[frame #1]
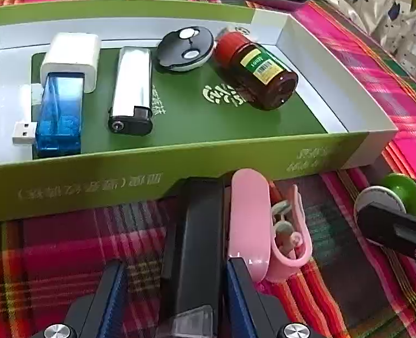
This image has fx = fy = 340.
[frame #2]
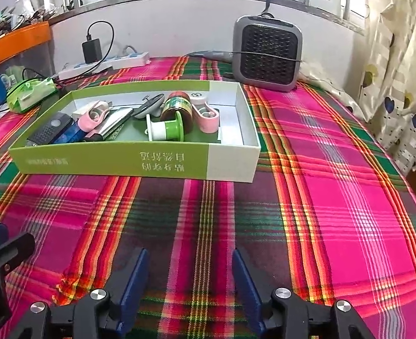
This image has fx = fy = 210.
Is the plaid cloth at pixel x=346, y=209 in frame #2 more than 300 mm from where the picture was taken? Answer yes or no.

no

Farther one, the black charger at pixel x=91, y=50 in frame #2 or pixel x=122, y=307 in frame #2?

the black charger at pixel x=91, y=50 in frame #2

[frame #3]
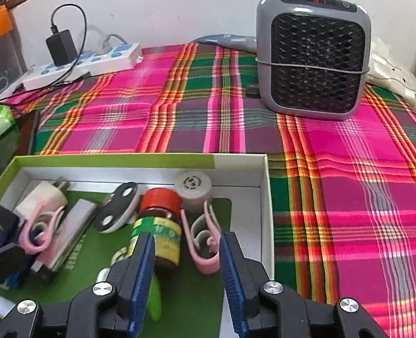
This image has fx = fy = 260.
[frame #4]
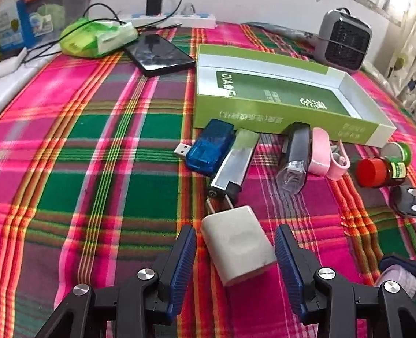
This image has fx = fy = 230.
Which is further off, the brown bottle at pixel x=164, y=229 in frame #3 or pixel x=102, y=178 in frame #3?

pixel x=102, y=178 in frame #3

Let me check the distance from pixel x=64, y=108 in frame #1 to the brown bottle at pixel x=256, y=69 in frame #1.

roughly 120 mm

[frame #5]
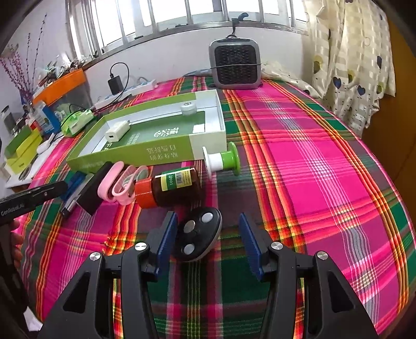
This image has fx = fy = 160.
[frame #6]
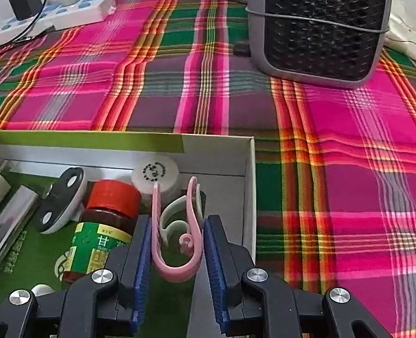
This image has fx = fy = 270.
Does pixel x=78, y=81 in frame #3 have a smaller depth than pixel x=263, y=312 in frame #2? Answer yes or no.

no

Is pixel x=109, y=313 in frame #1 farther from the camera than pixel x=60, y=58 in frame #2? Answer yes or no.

no

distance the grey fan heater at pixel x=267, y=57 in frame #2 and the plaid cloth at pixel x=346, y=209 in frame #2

roughly 268 mm

